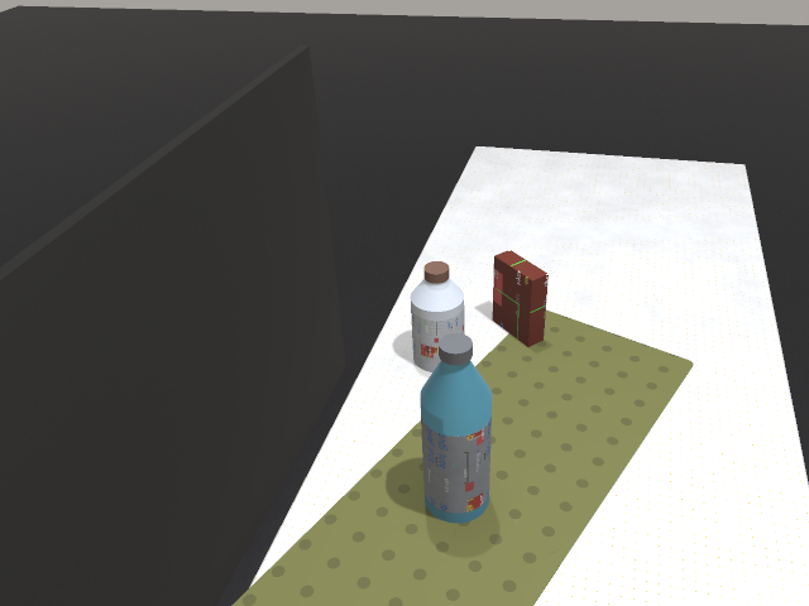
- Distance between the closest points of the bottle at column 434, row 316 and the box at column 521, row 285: 7.1 centimeters
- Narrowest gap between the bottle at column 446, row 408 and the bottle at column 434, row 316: 16.7 centimeters
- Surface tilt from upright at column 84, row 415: 0°
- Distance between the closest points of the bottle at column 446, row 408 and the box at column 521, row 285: 23.3 centimeters
